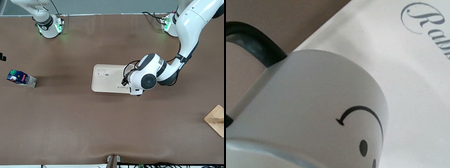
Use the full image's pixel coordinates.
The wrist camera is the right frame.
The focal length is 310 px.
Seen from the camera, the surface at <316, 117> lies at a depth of 147 mm.
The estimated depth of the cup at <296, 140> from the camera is 132 mm.
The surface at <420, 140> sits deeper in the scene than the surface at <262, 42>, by 120 mm.
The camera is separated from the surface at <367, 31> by 240 mm.
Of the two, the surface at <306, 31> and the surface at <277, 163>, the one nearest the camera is the surface at <277, 163>.
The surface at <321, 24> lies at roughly 254 mm from the camera.
